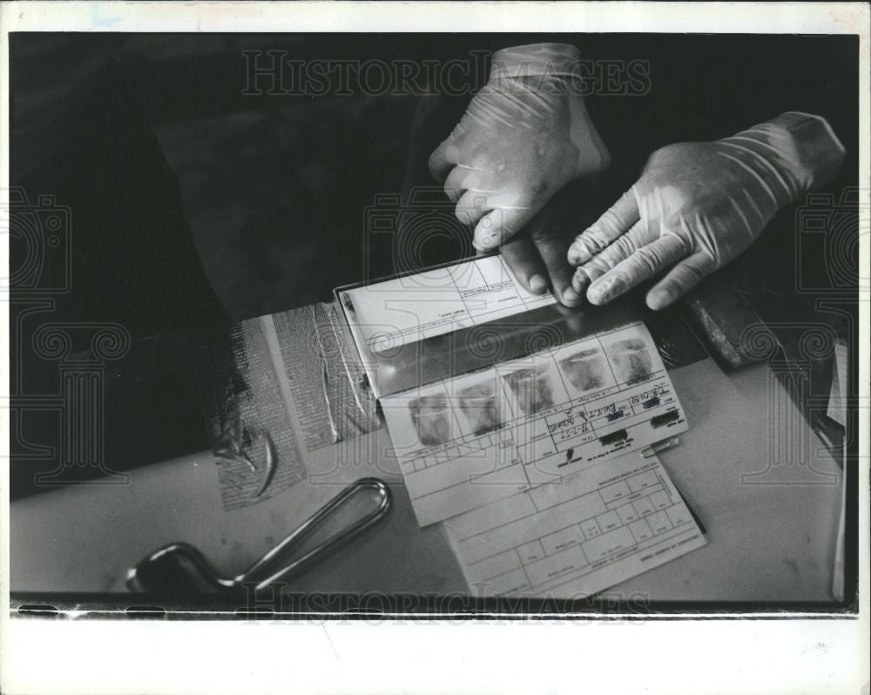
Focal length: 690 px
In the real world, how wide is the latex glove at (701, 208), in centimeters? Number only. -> 9.4
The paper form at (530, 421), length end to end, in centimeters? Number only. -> 19.6
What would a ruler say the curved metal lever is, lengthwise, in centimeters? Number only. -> 18.1
